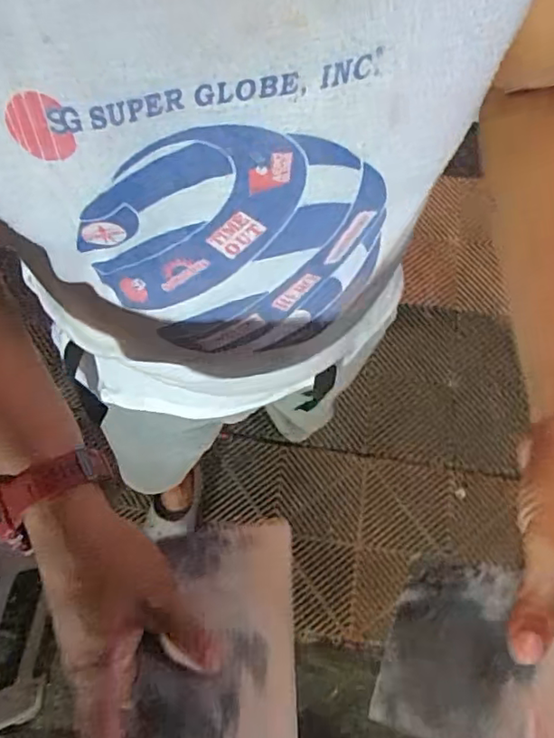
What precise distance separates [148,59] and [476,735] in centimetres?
37.9

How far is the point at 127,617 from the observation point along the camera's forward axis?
1.127 ft

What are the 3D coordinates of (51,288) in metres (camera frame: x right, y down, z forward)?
(-0.173, -0.063, 0.443)

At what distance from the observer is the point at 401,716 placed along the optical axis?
372mm

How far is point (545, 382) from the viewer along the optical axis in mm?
362

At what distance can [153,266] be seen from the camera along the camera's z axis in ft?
1.12

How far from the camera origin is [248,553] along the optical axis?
0.41 m

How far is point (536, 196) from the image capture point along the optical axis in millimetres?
381

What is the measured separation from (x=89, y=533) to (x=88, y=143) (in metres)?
0.22

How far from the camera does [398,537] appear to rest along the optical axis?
1.39 metres

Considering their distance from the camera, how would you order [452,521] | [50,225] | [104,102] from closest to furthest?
[104,102], [50,225], [452,521]

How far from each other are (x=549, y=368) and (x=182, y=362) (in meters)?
0.25

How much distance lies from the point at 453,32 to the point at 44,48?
15.9 centimetres

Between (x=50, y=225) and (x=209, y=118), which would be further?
(x=50, y=225)

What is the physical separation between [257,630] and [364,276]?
0.24 m

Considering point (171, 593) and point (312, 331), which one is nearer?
point (171, 593)

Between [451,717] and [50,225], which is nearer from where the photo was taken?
[50,225]

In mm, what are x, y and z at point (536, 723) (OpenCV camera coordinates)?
(136, 185, 335)

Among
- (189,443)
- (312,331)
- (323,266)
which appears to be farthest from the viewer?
(189,443)

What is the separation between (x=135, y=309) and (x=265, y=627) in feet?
0.72

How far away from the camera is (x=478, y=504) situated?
54.92 inches

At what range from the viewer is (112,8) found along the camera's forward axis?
0.19 m

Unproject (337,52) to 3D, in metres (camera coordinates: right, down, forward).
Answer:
(0.023, -0.121, 0.222)
